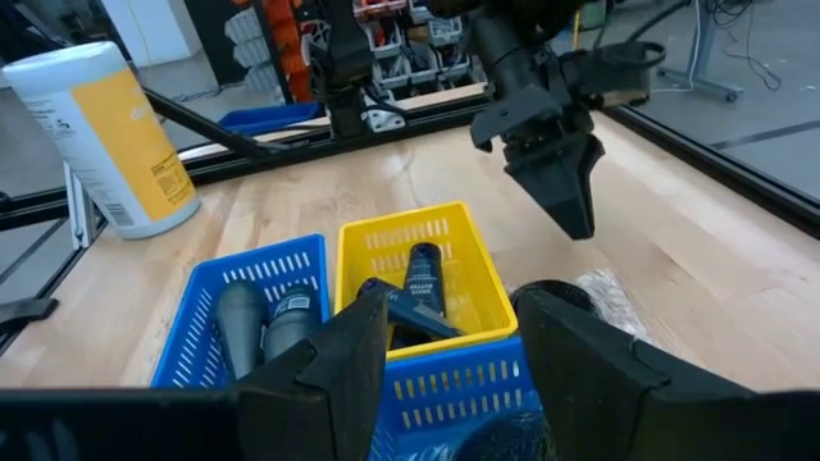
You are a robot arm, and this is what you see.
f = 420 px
I want to know how far the large white-topped yellow cylinder is from the camera. Give it in cm. Answer: 44.5
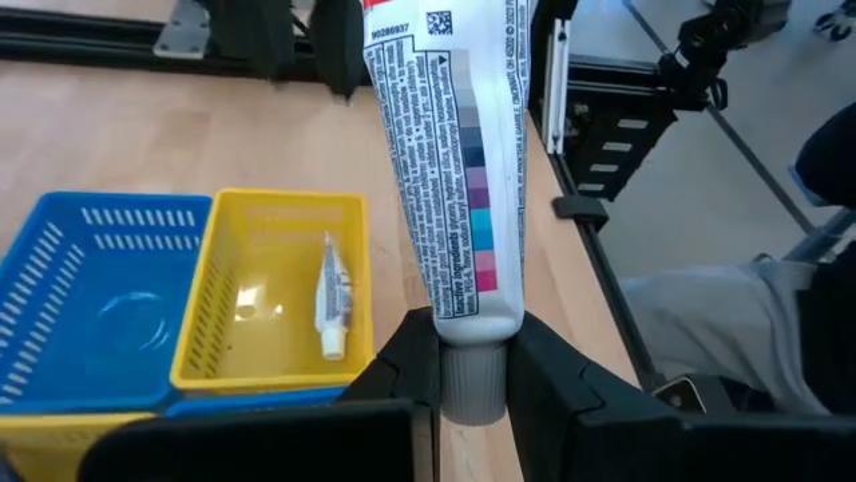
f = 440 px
I want to know how far the yellow tray is from the camera. Give it in cm. Answer: 31.2
